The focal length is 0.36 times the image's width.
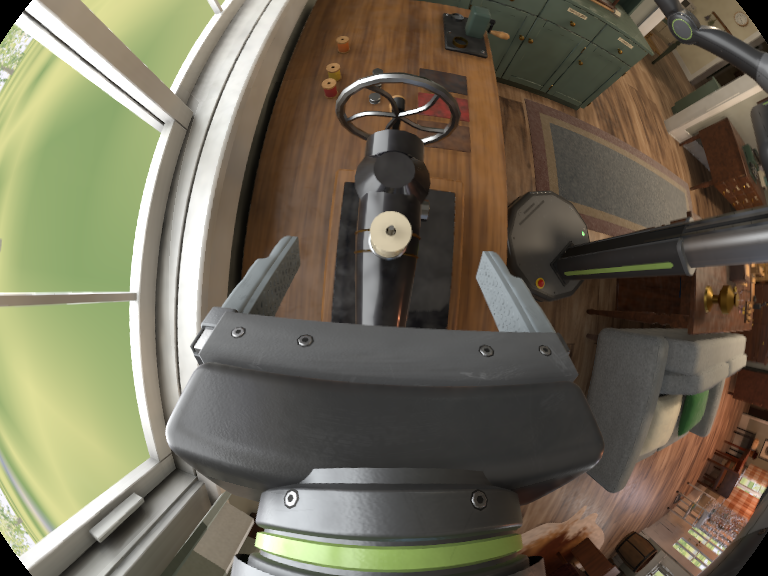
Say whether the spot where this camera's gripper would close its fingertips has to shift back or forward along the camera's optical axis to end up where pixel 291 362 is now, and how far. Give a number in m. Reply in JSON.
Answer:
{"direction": "back", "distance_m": 0.098}

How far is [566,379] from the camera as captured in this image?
66mm

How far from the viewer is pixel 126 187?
168.5 cm

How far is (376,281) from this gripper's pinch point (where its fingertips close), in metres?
0.093

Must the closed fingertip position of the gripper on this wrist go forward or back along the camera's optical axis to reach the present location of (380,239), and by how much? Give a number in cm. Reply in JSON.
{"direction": "forward", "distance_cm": 4.3}

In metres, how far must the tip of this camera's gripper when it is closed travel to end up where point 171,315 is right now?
0.384

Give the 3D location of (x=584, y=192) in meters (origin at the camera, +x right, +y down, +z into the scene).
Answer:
(1.261, -0.601, 1.330)

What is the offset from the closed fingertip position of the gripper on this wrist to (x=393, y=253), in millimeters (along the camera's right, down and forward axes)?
(4, -11, 74)

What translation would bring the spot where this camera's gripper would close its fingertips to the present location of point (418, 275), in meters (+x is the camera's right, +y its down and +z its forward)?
(0.054, -0.002, 0.296)

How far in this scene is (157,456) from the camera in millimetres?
292

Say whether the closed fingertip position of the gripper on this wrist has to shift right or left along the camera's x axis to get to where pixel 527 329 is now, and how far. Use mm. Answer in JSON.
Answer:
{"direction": "right", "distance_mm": 55}

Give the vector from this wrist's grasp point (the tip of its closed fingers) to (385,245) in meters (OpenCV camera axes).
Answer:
(-0.003, -0.014, 0.044)

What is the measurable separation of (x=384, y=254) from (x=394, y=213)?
0.045 metres

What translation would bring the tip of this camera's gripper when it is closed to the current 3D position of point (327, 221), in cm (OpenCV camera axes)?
(-11.4, -11.1, 35.4)

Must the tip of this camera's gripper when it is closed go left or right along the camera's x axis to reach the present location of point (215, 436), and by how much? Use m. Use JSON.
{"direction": "left", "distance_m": 0.039}

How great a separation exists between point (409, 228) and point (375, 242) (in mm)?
28

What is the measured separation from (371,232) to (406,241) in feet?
0.090

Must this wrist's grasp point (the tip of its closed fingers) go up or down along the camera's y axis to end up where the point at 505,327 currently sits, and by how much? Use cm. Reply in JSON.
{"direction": "down", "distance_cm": 3.7}

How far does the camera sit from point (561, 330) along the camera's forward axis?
4.351 ft

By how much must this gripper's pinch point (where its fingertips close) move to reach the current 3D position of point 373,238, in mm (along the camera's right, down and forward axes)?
(-12, -19, 43)
